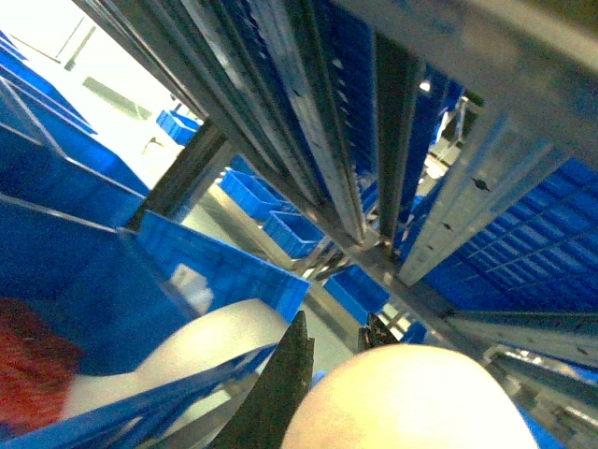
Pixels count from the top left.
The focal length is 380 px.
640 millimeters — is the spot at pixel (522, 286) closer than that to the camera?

yep

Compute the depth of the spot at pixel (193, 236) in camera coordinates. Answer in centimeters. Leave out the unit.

74.6

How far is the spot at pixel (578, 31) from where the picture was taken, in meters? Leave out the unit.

0.073

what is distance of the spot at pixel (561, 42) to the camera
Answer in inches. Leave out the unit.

2.9

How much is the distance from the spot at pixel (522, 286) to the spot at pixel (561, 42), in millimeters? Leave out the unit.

345

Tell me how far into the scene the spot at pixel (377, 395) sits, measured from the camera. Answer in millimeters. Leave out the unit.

76

